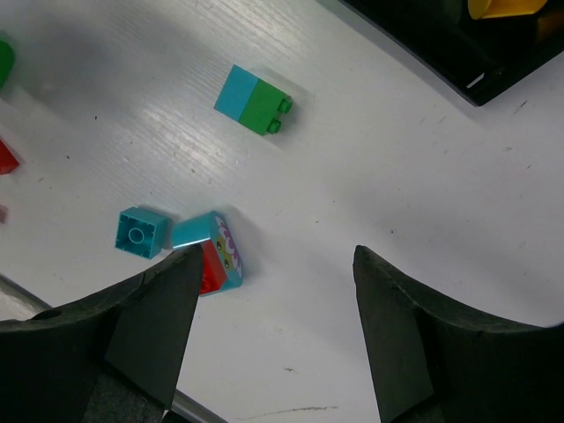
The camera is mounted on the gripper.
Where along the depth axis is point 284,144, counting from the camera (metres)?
Depth: 0.262 m.
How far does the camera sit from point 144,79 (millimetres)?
Its depth is about 262 mm.
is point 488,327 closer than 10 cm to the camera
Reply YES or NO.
YES
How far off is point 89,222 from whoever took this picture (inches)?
I'd say 11.7 in.
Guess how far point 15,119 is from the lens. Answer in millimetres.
Somewhere near 282 mm.
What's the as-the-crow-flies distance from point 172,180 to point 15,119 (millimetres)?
Approximately 141 mm.
